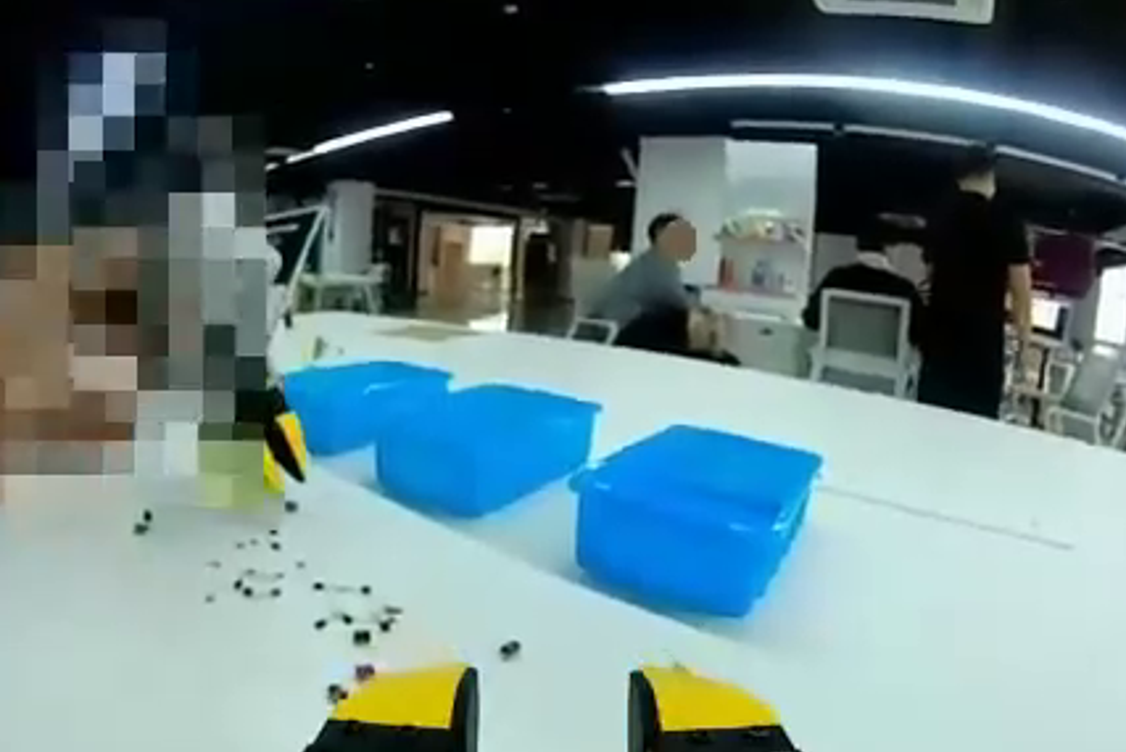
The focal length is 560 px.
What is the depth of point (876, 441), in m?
0.612
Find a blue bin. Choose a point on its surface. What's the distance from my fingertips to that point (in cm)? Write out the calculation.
Where the fingertips would meet: pixel (600, 635), depth ≈ 12.8 cm
Blue bin: pixel (465, 455), depth ≈ 36.2 cm
Ahead = object depth − fingertip depth = 36.2 − 12.8 = 23.4 cm
Right of the fingertips ≈ -7.0 cm
Down from the fingertips ≈ -2.5 cm
Straight-line distance = √(ahead² + right² + down²) = √(23.4² + (-7.0)² + (-2.5)²) = 24.6 cm
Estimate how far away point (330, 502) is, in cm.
37.3
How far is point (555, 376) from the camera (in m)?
0.879
